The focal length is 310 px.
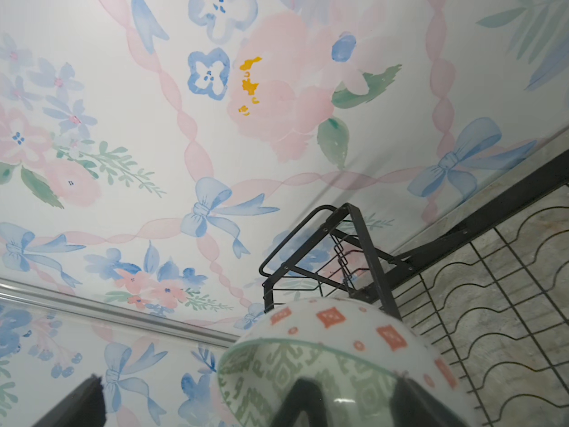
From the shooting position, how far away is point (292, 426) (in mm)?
172

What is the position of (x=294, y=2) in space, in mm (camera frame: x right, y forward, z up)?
(8, 348, 220)

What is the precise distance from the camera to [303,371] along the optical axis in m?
0.186

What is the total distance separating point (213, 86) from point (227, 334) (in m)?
0.676

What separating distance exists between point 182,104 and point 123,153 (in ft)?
0.414

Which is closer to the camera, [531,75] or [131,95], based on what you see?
[131,95]

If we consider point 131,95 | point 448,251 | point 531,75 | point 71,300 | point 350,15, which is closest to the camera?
point 350,15

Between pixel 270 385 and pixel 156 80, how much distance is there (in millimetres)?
366

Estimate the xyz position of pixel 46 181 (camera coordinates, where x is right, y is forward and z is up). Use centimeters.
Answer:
(-39.6, 46.2, 4.9)

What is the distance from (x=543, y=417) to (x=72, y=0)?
2.236ft

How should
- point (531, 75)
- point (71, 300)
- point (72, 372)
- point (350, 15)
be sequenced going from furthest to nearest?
point (71, 300) → point (72, 372) → point (531, 75) → point (350, 15)

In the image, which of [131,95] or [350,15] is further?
[131,95]

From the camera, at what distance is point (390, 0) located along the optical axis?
361 millimetres

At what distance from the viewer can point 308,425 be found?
0.179m

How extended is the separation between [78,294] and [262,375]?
697 mm

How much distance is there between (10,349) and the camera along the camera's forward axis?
557 millimetres

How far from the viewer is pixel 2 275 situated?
1.951 feet

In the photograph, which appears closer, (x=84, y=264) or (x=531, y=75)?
(x=531, y=75)

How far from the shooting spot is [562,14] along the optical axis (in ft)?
1.289

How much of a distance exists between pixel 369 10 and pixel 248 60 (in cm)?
14.6

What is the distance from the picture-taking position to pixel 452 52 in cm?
40.8

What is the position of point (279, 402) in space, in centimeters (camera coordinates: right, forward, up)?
(-0.4, 18.3, -10.8)

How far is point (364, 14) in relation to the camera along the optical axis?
1.201ft
